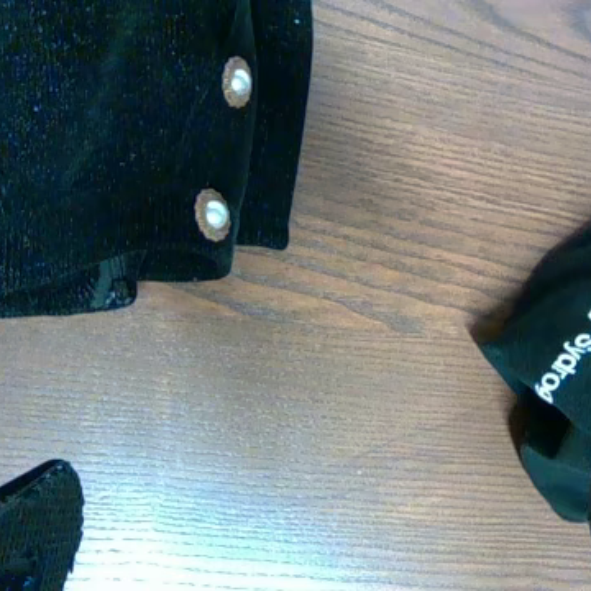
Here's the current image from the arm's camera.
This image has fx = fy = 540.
Should the garment @ <48, 142> be moved right or left so that it lands in the horizontal middle of the photo?
Answer:
right
Based on this camera view, which vertical direction (up or down) moves the gripper toward the garment @ <48, 142>?
Answer:
up
